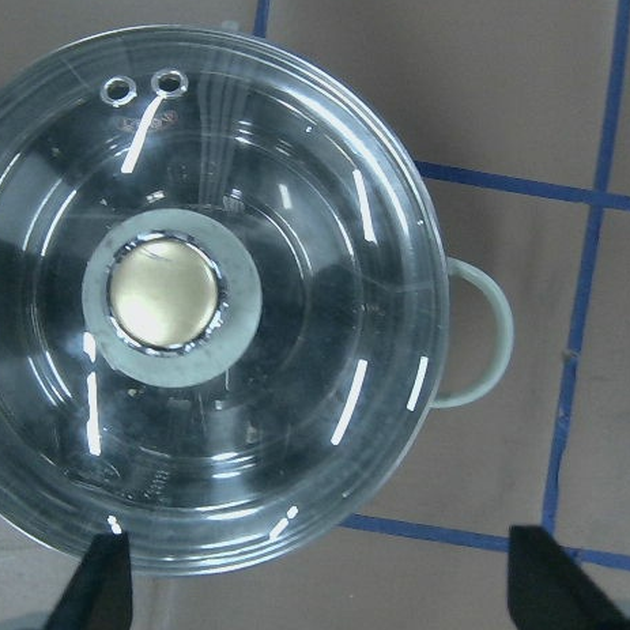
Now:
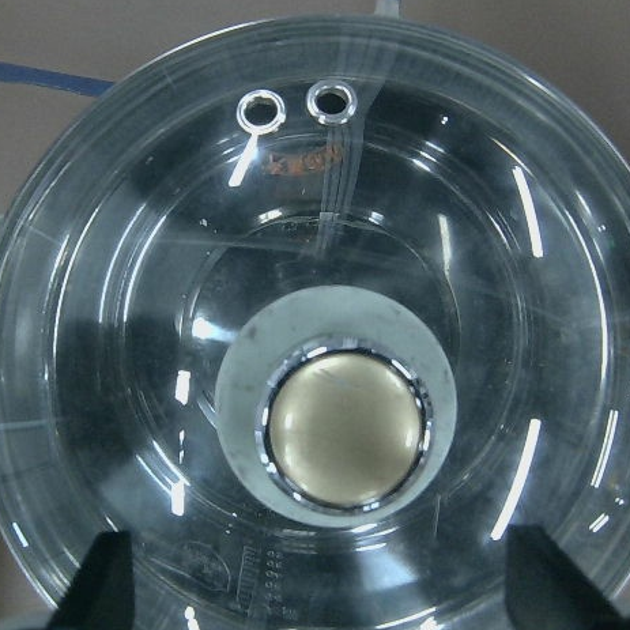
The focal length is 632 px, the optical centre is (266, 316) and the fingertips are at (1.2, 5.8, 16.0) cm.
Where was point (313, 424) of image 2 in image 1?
[140, 287]
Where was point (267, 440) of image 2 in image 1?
[108, 301]
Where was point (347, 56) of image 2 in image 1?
[187, 56]
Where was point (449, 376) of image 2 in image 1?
[254, 273]
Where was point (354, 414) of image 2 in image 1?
[172, 282]
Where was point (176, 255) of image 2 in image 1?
[82, 226]
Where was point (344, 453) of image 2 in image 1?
[162, 307]
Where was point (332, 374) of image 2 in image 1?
[155, 254]
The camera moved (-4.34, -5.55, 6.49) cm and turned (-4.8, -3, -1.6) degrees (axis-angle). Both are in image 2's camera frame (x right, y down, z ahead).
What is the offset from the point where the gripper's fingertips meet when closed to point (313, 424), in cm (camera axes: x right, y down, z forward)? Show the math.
In image 1: (140, 287)
Lens distortion: small
Corrected for the turn = (140, 287) rotated by (4.8, 3, 1.6) degrees = (175, 231)
Parallax in y = 231 − 424 = -193 px
Pixels from centre = 231 − 316 = -85 px
Depth = (focal length × move down − pixels from centre × move ahead) ÷ parallax = (632 × (-5.55) − (-85) × 6.49) ÷ (-193) = (-3507.6 − (-551.65)) ÷ (-193) = -2955.95 ÷ (-193) = 15.3 cm
Right of the camera = (x − centre x) × depth ÷ focal length = (313 − 266) × 15.3 ÷ 632 = 1.1 cm
Down from the camera = (y − centre y) × depth ÷ focal length = (424 − 316) × 15.3 ÷ 632 = 2.6 cm
From the fingertips = (right, down, depth) − fingertips = (1.1, 2.6, 15.3) − (1.2, 5.8, 16.0) = (-0.1, -3.2, -0.7) cm
Is that point where the fingertips would close? no
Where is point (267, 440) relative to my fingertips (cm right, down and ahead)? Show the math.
In image 1: (108, 301)
Lens distortion: small
Corrected for the turn = (108, 301) rotated by (4.8, 3, 1.6) degrees = (143, 244)
Parallax in y = 244 − 440 = -196 px
Pixels from centre = 244 − 316 = -72 px
Depth = (focal length × move down − pixels from centre × move ahead) ÷ parallax = (632 × (-5.55) − (-72) × 6.49) ÷ (-196) = (-3507.6 − (-467.28)) ÷ (-196) = -3040.32 ÷ (-196) = 15.5 cm
Right of the camera = (x − centre x) × depth ÷ focal length = (267 − 266) × 15.5 ÷ 632 = 0.0 cm
Down from the camera = (y − centre y) × depth ÷ focal length = (440 − 316) × 15.5 ÷ 632 = 3.0 cm
From the fingertips = (right, down, depth) − fingertips = (0.0, 3.0, 15.5) − (1.2, 5.8, 16.0) = (-1.2, -2.8, -0.5) cm
Is that point where the fingertips would close? no
